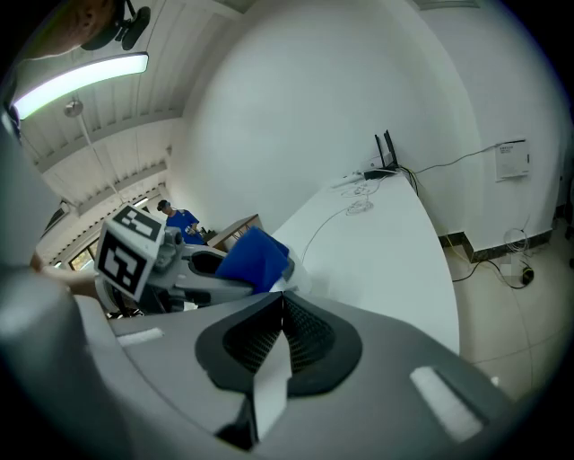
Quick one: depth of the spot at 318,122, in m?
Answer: About 0.823 m
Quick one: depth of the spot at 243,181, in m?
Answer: About 1.477 m
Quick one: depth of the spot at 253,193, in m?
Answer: About 1.505 m
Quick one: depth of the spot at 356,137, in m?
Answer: About 0.763 m
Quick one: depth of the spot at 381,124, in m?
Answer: About 0.630 m
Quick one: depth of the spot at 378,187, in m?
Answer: About 0.534 m
